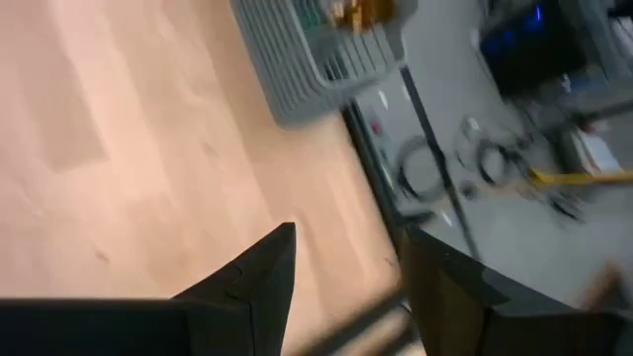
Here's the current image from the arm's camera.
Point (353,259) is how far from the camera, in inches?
Approximately 17.1 in
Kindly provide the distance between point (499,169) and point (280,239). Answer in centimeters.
Approximately 217.7 cm
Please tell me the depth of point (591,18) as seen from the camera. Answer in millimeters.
Approximately 1728 mm
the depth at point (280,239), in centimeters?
Approximately 8.8 cm
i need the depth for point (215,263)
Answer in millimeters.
Approximately 352 mm
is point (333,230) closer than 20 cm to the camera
No
